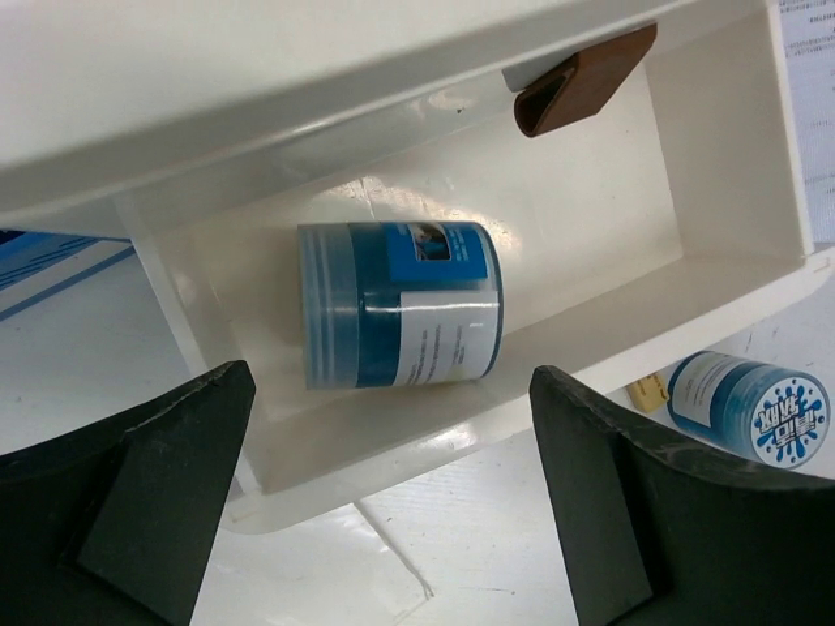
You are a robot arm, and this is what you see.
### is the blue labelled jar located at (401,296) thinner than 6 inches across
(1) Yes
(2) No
(1) Yes

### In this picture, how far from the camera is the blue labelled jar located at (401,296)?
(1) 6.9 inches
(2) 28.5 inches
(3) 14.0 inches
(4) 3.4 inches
(1) 6.9 inches

